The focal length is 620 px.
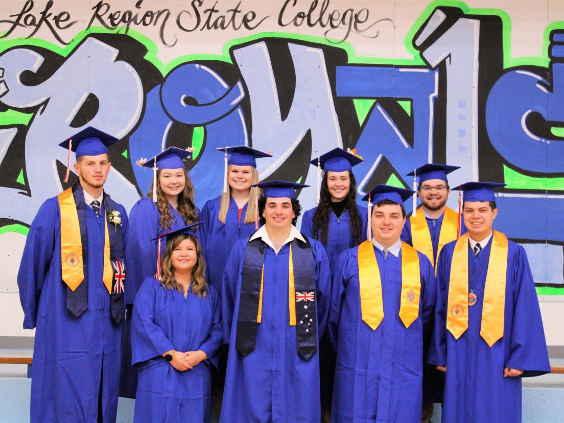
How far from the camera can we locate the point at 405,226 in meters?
4.52

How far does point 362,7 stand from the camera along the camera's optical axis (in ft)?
21.2

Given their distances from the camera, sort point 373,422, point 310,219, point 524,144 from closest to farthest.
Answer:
point 373,422 < point 310,219 < point 524,144

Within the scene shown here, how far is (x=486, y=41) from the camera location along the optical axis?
646cm

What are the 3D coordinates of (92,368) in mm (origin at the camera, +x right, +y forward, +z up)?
(-1162, 3799, -959)

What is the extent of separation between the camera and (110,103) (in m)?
6.49

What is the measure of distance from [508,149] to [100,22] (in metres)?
4.41

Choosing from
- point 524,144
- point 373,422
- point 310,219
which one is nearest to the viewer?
point 373,422

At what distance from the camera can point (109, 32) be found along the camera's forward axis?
254 inches

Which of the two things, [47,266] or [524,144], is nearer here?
[47,266]

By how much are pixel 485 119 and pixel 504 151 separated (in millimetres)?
387

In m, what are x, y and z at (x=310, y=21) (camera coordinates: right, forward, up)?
(0.30, 6.48, 1.97)

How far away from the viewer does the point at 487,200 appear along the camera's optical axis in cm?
394

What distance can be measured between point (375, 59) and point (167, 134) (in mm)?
2280

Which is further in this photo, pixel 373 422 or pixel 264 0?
pixel 264 0

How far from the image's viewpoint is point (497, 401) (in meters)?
3.73

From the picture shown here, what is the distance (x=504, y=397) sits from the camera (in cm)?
375

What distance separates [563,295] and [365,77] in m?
3.00

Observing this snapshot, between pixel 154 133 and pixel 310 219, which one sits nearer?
pixel 310 219

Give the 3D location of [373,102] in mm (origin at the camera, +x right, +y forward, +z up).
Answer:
(944, 6452, 1118)

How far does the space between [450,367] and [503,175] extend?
318cm

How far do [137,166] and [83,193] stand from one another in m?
2.64

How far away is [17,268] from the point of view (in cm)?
647
